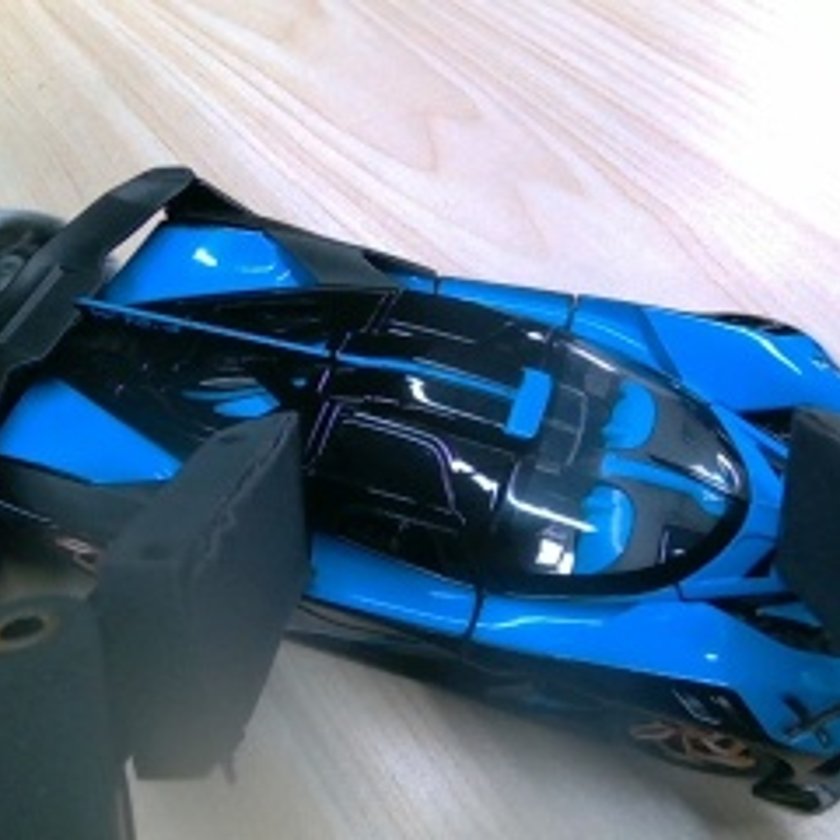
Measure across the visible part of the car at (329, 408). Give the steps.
Actual span ≈ 12.5 cm
Edge pixels: (2, 296), (770, 560)
Span in the image = √((770 - 2)² + (560 - 296)²) = 812 px
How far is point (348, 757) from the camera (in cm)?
11.2
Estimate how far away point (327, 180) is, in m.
0.189
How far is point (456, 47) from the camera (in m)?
0.223
